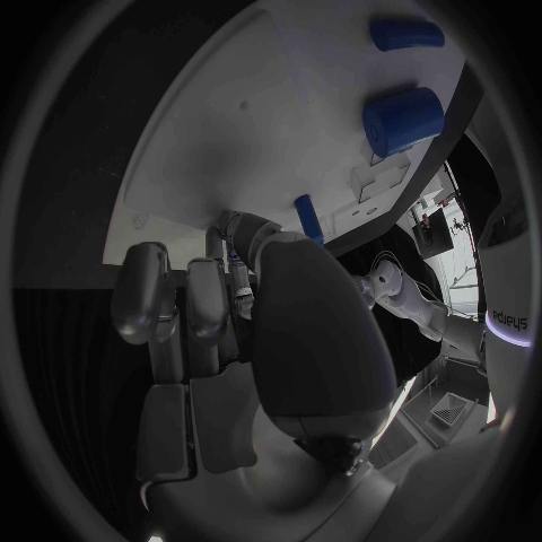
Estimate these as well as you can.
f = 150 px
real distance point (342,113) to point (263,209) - 0.09 metres
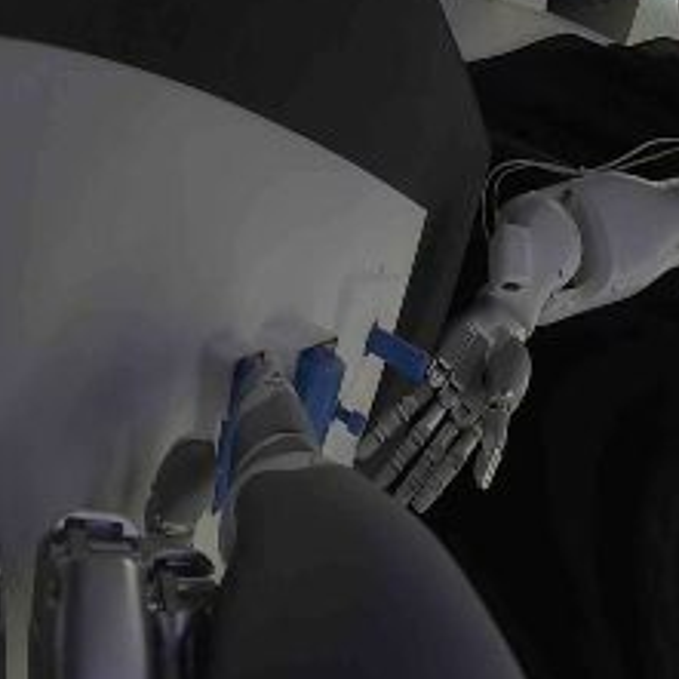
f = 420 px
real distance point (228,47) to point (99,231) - 0.06 metres
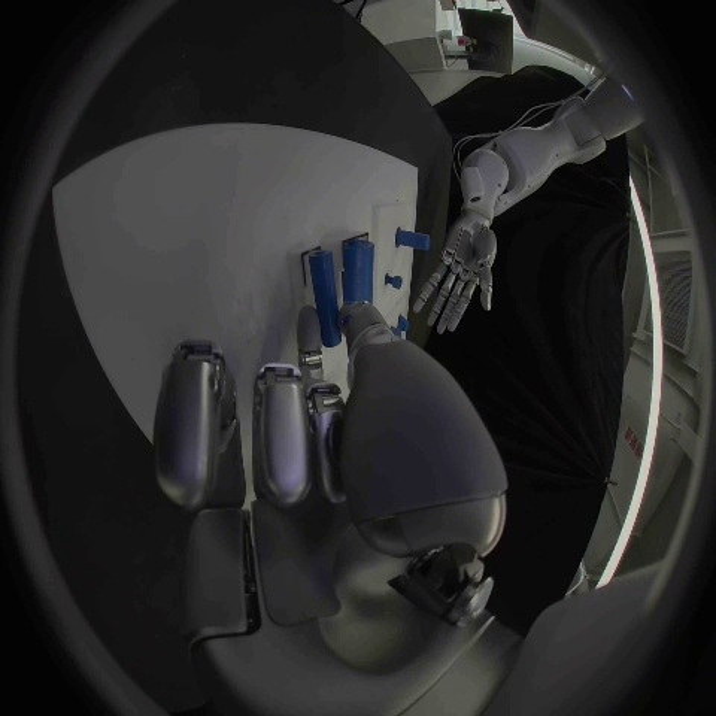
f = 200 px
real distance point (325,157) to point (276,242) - 0.06 metres
